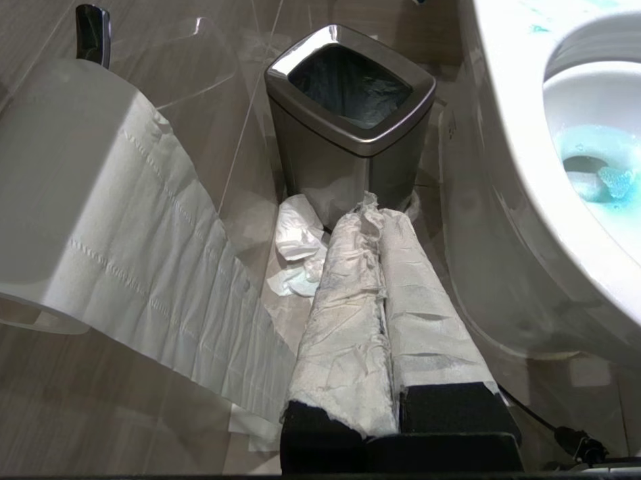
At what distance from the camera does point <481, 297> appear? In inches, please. ~29.0 inches
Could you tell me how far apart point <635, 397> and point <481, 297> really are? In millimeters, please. ~296 millimeters
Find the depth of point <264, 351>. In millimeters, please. ~446 millimeters
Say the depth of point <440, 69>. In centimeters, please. ~102.3 centimeters
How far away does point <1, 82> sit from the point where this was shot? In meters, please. ~0.228 meters
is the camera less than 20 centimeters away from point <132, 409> no
